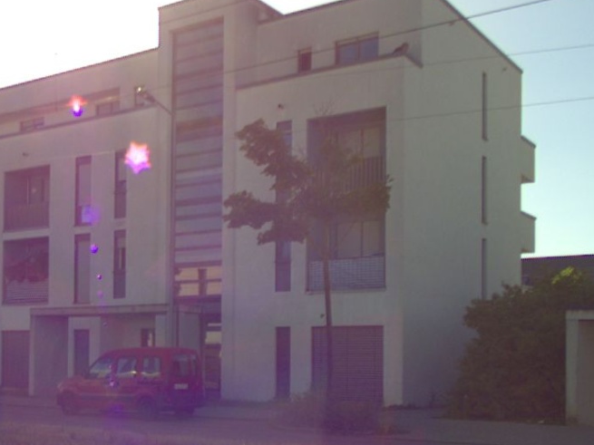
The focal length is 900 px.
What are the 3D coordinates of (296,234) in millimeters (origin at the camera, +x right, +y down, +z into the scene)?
(-62, 251, 20353)

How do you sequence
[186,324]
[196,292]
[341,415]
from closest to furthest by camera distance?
[341,415]
[186,324]
[196,292]

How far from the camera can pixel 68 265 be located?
32591mm

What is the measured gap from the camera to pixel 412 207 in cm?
2770

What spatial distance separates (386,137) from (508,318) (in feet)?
20.2

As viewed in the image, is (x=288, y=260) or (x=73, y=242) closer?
(x=288, y=260)

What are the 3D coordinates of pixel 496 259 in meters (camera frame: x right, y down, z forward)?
(6.92, 1.39, 34.68)

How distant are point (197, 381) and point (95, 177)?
12.8m

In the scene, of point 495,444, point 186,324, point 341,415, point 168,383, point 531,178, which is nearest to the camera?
point 495,444

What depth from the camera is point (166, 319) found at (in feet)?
99.3

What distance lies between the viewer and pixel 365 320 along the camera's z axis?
27.1 metres

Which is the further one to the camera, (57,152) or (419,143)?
(57,152)

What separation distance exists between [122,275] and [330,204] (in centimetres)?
1332

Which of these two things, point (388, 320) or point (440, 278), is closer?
point (388, 320)

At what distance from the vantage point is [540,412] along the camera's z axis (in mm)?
23356

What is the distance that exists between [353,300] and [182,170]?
8.36m

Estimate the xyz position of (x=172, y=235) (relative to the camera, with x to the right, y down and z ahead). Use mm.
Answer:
(-4201, 377, 30921)

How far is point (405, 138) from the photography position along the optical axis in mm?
27482

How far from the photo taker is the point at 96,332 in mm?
31611

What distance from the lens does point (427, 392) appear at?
91.4ft

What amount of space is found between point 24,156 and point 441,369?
1715cm

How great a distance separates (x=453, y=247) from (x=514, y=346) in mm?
7072

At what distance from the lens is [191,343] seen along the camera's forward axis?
2697cm
